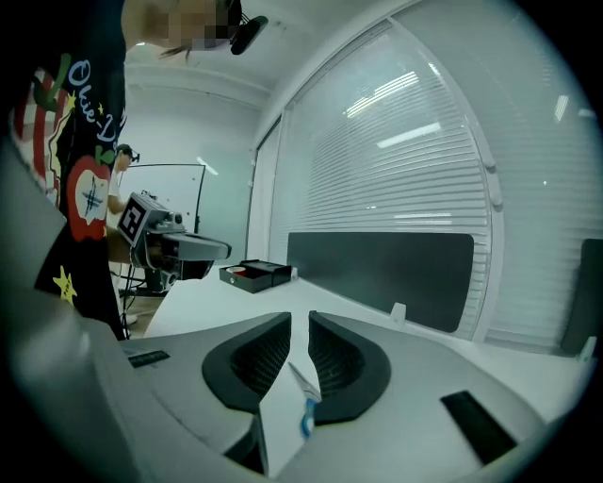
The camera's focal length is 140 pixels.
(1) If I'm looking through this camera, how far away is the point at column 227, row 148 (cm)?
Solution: Close to 182.0 centimeters.
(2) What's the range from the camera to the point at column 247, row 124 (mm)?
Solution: It's roughly 1941 millimeters from the lens.
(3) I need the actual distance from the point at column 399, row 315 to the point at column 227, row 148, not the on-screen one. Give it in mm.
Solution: ~2604 millimeters
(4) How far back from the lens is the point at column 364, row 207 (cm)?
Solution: I'd say 49.6 centimeters.
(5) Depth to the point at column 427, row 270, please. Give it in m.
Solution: It's roughly 0.277 meters from the lens.
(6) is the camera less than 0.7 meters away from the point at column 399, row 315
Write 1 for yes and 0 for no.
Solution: 1
